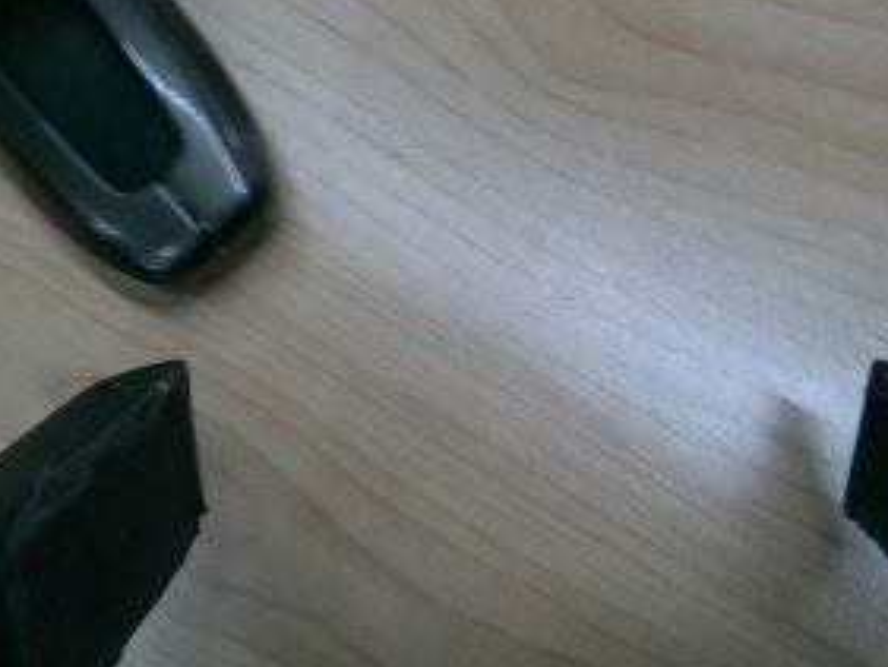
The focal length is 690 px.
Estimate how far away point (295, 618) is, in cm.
10.7
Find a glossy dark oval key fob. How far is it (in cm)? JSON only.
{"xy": [83, 67], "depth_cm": 11.3}
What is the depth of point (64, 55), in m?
0.114
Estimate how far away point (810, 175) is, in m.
0.115
